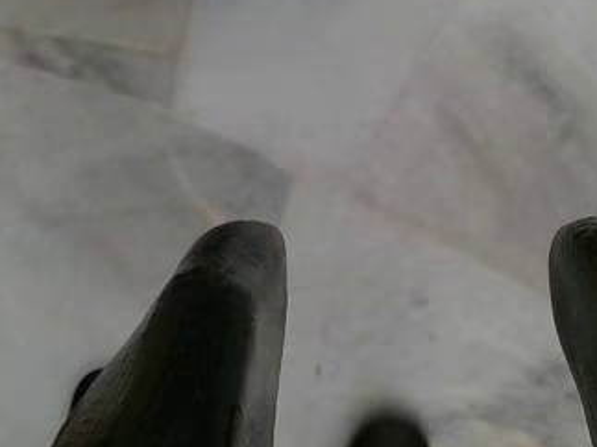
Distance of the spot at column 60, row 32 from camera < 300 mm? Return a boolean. false
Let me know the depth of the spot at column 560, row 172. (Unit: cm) approx. 63.6 cm
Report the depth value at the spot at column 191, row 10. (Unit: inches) approx. 26.4 in
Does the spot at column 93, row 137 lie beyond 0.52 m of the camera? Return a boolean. true
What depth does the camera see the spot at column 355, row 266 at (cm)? approx. 64.2 cm
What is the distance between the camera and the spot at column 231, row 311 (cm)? approx. 7.0 cm
